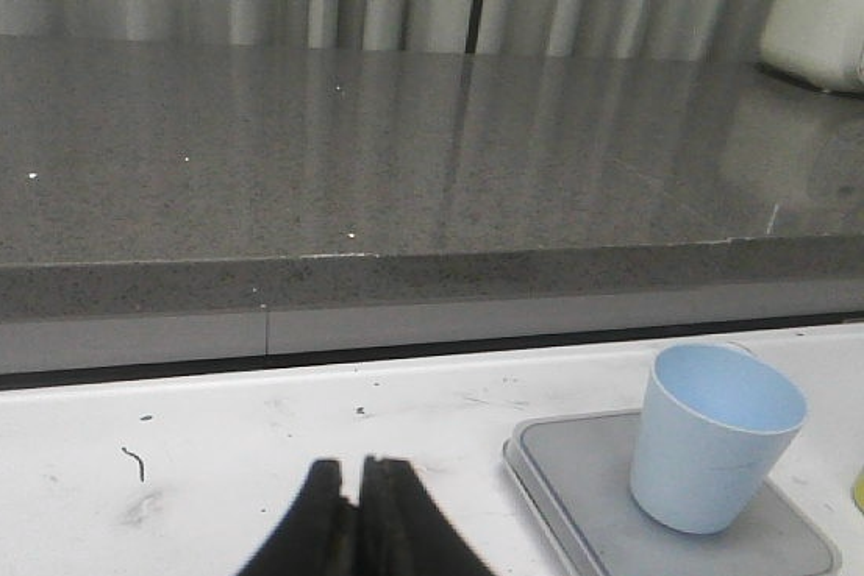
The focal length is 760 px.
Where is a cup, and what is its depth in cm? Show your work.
Pixel: (692, 475)
Edge pixels: (648, 512), (752, 356)
Size in the image = sqrt((752 - 648)^2 + (512 - 356)^2) = 187 px
Real size ≈ 10.1 cm
Distance from the camera = focal length * real size / size in the image = 760 * 10.1 / 187 = 41.0 cm
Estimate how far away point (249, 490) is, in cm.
47.0
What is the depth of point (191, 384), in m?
0.555
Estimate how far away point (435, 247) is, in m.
0.563
